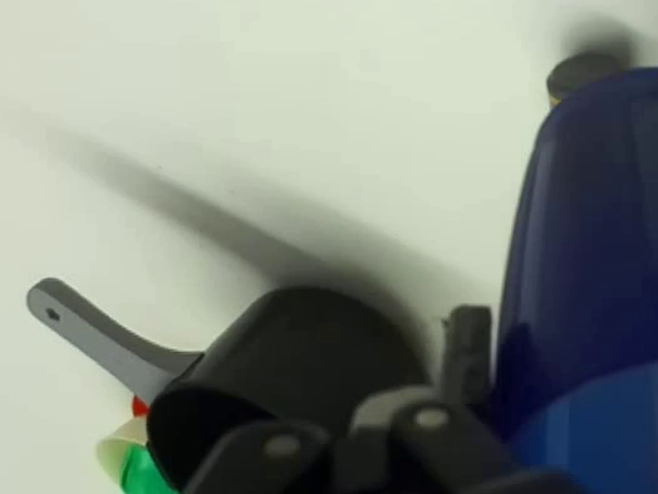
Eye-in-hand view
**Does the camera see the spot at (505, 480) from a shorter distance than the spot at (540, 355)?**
Yes.

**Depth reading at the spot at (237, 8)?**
~37.3 centimeters.

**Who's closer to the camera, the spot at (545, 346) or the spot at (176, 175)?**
The spot at (545, 346).

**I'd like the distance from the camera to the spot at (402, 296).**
~43.0 centimeters.

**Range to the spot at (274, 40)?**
~37.5 centimeters.

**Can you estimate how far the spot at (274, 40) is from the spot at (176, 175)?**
~10.2 centimeters.

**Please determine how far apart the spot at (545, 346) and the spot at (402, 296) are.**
~29.3 centimeters.

